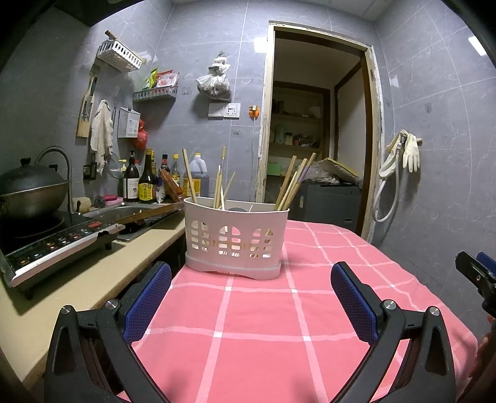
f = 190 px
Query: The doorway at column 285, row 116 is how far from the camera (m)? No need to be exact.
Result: Its depth is about 2.10 m.
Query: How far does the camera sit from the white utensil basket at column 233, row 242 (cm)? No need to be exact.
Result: Depth: 31 cm.
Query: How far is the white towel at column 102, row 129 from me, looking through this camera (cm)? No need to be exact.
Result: The white towel at column 102, row 129 sits about 61 cm away.
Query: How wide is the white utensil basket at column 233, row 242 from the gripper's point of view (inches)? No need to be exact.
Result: About 7 in across.
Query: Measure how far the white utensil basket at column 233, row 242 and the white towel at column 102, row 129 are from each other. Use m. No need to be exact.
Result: roughly 0.81 m
